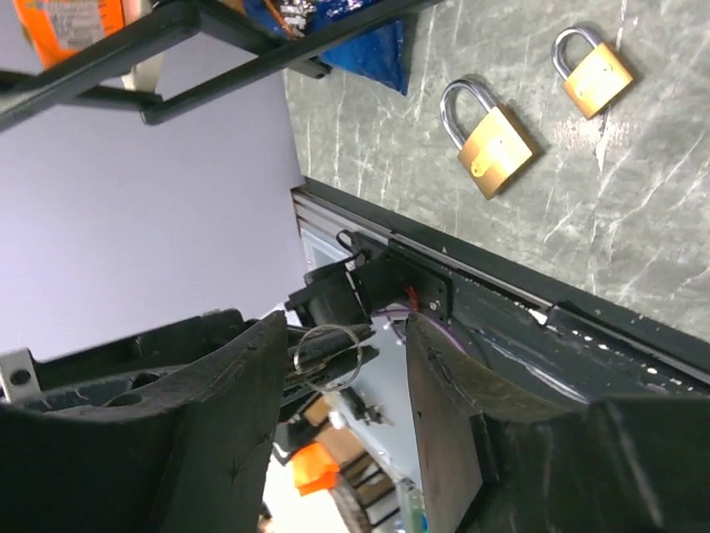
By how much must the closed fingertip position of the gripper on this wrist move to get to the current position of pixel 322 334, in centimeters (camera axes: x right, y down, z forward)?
(-1.0, 0.7, 1.1)

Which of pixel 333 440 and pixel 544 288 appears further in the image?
pixel 333 440

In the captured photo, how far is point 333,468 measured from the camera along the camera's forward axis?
2287 millimetres

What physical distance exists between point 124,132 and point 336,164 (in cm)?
29.6

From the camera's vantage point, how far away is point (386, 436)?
0.84m

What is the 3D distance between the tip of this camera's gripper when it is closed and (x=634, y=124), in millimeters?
245

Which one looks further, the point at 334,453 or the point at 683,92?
the point at 334,453

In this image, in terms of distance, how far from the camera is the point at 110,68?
0.934 feet

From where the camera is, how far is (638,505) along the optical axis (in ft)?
0.10

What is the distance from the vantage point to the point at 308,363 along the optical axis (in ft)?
0.51

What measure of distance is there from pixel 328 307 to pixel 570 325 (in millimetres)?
247

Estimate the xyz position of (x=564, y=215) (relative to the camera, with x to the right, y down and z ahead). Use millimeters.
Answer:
(160, -38, 345)

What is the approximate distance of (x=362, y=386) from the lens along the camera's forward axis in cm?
85.3

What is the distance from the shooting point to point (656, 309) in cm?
30.9

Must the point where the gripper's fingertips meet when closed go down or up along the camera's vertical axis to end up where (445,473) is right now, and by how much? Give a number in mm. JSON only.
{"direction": "down", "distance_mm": 19}

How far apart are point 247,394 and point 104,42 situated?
27.9 centimetres

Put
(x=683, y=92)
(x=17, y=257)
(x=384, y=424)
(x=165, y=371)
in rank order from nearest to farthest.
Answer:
(x=165, y=371) → (x=683, y=92) → (x=17, y=257) → (x=384, y=424)

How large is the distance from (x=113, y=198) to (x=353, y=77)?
38.3cm

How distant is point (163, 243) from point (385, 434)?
21.11 inches

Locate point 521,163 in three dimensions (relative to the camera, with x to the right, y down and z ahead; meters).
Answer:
(0.126, -0.079, 0.343)

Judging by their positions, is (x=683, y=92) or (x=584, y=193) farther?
(x=584, y=193)

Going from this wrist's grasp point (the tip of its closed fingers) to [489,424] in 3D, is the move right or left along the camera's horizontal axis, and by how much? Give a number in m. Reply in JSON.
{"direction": "right", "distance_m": 0.021}

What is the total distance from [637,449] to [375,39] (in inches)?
17.27

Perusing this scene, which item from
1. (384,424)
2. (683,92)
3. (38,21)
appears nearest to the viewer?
(683,92)

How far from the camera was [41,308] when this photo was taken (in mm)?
614

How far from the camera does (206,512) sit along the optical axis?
0.07 metres

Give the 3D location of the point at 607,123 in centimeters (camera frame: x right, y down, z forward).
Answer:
(16.5, -9.4, 29.1)
